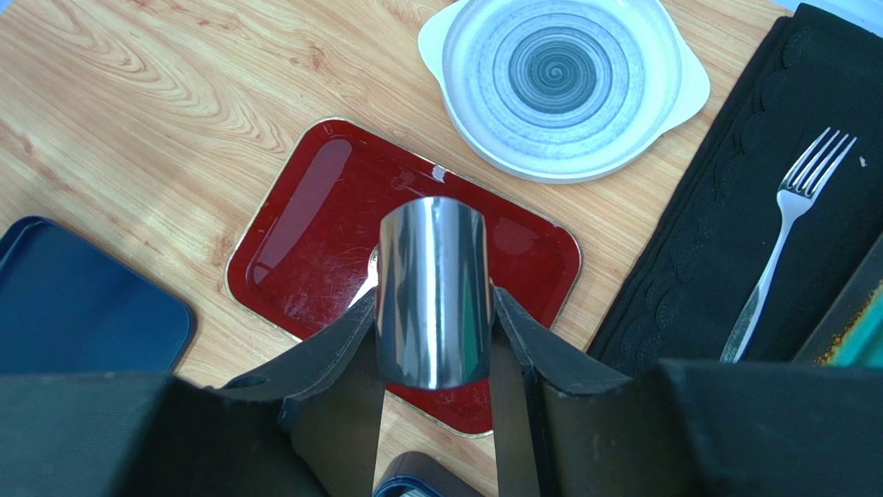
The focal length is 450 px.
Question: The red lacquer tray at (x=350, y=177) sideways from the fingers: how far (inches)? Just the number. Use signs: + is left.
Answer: 2.7

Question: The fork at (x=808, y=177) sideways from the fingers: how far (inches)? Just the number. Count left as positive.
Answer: -11.0

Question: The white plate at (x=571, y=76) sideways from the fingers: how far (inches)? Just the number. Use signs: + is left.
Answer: -4.3

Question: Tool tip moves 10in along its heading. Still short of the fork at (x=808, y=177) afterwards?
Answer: nope

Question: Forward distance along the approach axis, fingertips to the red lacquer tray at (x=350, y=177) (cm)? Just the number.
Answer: 19.2

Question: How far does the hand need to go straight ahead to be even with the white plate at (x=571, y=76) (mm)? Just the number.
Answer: 250

